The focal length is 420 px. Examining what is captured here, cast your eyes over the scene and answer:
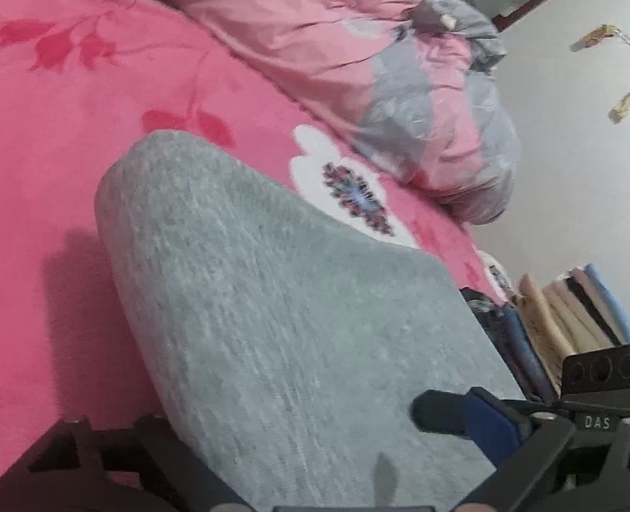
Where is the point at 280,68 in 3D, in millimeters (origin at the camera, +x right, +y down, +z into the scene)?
(-53, -269, 550)

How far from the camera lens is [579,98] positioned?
1658 mm

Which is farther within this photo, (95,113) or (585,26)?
(585,26)

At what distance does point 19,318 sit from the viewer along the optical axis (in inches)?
4.95

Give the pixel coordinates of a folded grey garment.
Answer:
(267,306)

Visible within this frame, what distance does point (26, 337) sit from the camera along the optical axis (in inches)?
4.85

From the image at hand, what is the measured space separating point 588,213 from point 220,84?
5.656 ft

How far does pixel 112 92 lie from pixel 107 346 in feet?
0.708

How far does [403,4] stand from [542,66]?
155.3 centimetres

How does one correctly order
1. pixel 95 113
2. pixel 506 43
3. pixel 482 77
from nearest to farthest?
1. pixel 95 113
2. pixel 482 77
3. pixel 506 43

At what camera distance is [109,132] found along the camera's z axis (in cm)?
24.1

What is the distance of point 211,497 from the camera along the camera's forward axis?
0.201 feet

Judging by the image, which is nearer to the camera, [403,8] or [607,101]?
[403,8]

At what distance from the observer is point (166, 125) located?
0.993 ft

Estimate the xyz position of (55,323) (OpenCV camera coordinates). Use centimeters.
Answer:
(-10.2, 2.4, 13.7)

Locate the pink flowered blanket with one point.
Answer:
[5,183]

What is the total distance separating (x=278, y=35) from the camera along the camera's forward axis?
54.6 centimetres

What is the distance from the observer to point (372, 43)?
67.0cm

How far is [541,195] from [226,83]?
1.726m
